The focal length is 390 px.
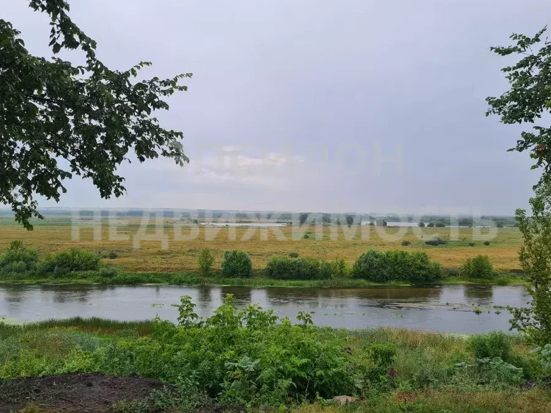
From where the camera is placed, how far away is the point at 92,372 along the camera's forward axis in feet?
17.2

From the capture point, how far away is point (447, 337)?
14.4 metres

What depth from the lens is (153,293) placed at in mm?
31410

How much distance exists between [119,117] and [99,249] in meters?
52.5

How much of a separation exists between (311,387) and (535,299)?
5.63 meters

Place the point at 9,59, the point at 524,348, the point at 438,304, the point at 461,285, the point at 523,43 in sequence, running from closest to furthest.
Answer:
the point at 9,59, the point at 523,43, the point at 524,348, the point at 438,304, the point at 461,285

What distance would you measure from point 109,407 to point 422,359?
6625 mm

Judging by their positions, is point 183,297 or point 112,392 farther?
point 183,297

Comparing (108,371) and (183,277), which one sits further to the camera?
(183,277)

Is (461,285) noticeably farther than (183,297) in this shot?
Yes

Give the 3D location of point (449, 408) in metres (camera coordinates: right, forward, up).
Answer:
(1.80, 4.02, -2.08)

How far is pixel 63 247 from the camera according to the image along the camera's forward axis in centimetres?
5078

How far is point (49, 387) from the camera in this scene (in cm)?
460

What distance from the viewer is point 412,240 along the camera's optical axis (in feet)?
217

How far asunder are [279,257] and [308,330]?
34984 millimetres

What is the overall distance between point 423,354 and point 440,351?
58.9 inches

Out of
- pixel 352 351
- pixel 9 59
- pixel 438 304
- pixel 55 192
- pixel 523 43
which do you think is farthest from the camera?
pixel 438 304

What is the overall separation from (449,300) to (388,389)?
82.6 ft

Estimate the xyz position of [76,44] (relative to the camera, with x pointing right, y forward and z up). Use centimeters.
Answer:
(-228, 438, 186)

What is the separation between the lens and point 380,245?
58.3 meters

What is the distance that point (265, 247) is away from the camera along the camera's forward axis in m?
57.0

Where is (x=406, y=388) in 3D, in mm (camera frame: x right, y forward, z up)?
(1700, 5055, -2365)

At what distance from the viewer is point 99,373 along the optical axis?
514 cm
